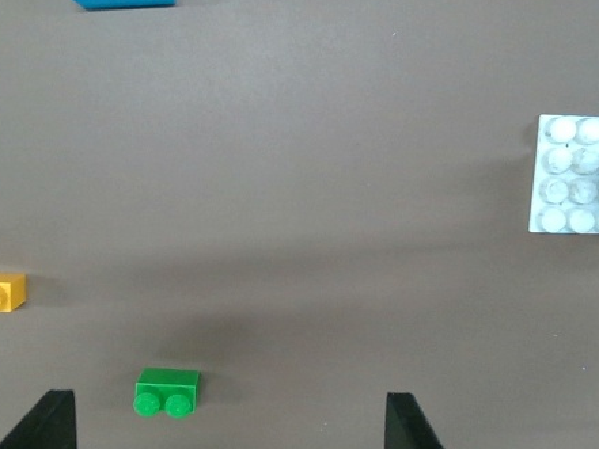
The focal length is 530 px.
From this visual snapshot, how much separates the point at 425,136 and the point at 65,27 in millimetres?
390

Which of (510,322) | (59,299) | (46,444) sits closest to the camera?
(46,444)

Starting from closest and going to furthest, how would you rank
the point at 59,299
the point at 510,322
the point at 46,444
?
the point at 46,444 → the point at 59,299 → the point at 510,322

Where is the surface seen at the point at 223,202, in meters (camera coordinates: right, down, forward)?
(-0.081, -0.023, 0.557)

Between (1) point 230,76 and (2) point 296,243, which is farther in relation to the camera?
(2) point 296,243

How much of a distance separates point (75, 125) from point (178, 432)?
1.172 feet

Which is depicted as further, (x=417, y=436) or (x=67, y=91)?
(x=67, y=91)

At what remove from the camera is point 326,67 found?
54.4 cm

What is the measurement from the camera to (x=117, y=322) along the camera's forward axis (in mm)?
567

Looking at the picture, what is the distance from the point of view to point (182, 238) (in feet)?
1.833

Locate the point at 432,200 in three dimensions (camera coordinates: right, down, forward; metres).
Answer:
(0.143, -0.027, 0.578)

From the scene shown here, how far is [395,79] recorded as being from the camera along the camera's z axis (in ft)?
1.815

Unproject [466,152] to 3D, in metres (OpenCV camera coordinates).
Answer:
(0.178, -0.078, 0.573)

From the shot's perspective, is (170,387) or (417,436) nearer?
(417,436)

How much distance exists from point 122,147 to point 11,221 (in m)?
0.144

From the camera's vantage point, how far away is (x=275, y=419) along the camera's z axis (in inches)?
23.72

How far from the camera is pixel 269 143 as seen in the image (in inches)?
21.70

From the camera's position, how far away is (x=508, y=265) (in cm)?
59.8

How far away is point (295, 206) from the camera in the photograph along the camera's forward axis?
0.565 metres

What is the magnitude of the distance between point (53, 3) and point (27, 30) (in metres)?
0.038

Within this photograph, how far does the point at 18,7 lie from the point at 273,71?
0.267 metres

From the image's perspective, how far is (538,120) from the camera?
1.887ft

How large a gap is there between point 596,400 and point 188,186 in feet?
1.734
